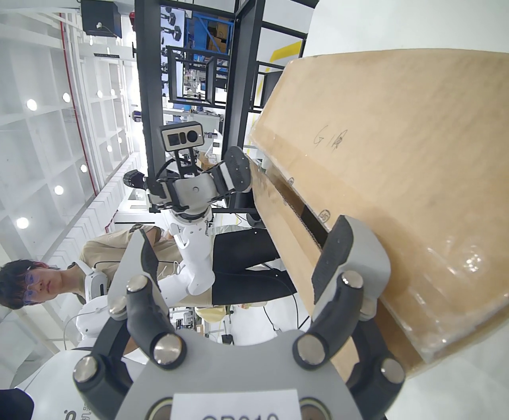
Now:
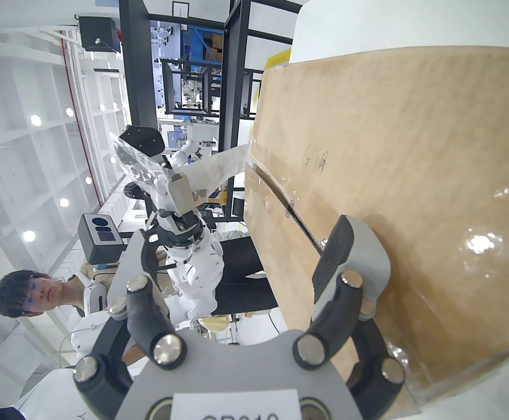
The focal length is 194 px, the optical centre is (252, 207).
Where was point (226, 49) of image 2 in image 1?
[236, 39]
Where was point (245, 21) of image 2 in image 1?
[260, 12]
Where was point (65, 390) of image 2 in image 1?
[73, 373]
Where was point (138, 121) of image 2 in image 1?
[148, 107]
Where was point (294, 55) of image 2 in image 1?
[309, 50]
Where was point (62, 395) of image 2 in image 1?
[69, 378]
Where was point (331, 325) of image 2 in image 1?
on the gripper
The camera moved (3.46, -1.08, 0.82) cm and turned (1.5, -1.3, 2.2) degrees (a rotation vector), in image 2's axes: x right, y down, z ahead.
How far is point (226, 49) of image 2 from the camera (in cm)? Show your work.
Match in image 1: (236, 39)
Lens distortion: too large to triangulate
Depth by eye ~ 84.1 cm
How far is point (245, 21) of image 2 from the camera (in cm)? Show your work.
Match in image 1: (260, 12)
Lens distortion: too large to triangulate
Depth by eye ~ 56.1 cm
